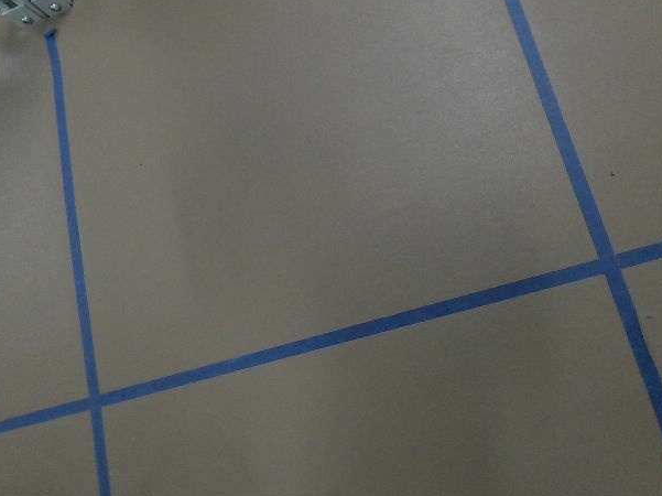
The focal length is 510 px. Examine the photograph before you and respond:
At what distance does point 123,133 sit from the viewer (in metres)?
0.45

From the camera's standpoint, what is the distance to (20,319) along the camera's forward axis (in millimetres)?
446

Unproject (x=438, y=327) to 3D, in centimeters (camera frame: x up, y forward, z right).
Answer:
(-5.5, 34.9, 7.4)

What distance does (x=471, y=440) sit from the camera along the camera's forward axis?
0.33m

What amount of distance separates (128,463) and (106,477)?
0.02 m

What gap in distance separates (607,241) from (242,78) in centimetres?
30.8

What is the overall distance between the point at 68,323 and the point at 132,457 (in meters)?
0.13

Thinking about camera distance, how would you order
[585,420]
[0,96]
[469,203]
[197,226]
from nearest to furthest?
[585,420] < [469,203] < [197,226] < [0,96]

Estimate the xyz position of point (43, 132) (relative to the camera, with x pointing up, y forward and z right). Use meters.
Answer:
(0.108, 0.480, -0.269)

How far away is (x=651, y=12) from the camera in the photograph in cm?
35.0

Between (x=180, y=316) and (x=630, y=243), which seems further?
(x=180, y=316)

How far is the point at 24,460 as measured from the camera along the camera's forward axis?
41.8cm

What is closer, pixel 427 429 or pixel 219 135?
pixel 427 429

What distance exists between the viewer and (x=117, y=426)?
0.40m

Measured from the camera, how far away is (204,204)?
418 millimetres

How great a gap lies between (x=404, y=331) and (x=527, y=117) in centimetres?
17.5

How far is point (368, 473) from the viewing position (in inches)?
13.52

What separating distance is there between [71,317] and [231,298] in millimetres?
149

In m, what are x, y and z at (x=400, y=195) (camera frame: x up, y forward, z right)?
(0.039, 0.374, 0.051)

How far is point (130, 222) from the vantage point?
43.5 cm

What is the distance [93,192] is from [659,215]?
0.44 m

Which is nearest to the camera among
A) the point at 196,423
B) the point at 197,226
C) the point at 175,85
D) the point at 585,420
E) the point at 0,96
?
the point at 585,420
